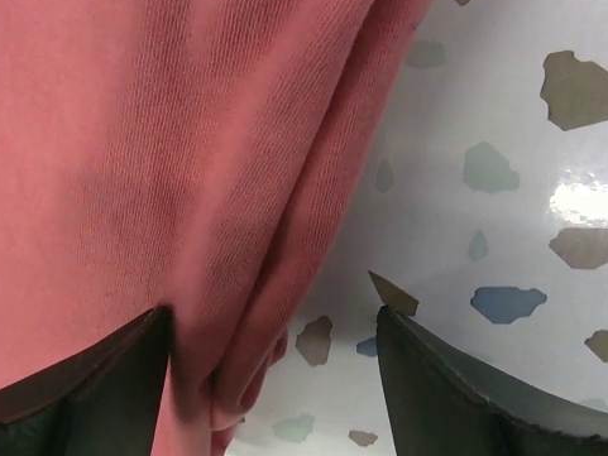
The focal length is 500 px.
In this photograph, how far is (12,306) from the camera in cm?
15.4

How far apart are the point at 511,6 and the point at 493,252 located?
0.193 feet

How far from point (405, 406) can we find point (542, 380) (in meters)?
0.053

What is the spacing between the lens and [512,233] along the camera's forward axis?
0.132 m

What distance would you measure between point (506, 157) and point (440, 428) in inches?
2.68

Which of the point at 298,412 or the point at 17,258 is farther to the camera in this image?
the point at 298,412

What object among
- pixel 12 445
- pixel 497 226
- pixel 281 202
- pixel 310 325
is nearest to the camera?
pixel 12 445

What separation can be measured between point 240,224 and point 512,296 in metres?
0.078

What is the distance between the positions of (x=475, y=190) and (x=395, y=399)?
58 mm

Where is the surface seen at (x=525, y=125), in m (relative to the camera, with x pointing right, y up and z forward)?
(0.052, 0.024, 0.121)

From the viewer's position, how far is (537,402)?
80mm

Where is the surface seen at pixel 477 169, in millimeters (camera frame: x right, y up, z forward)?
(43, 14, 128)

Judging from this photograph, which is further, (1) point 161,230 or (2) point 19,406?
(1) point 161,230

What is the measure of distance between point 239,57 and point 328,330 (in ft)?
0.294

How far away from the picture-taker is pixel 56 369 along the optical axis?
93 mm

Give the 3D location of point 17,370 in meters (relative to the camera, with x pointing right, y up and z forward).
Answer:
(-0.100, -0.050, 0.164)

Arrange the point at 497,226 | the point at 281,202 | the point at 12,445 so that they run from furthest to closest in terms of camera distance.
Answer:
1. the point at 497,226
2. the point at 281,202
3. the point at 12,445

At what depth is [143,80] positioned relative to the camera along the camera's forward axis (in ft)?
0.378

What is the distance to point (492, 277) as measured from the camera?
0.138 meters

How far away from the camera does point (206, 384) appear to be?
139 mm

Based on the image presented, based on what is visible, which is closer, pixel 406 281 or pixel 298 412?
pixel 406 281

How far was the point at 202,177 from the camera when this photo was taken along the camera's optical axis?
12.1 centimetres

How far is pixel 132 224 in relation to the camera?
0.131 m
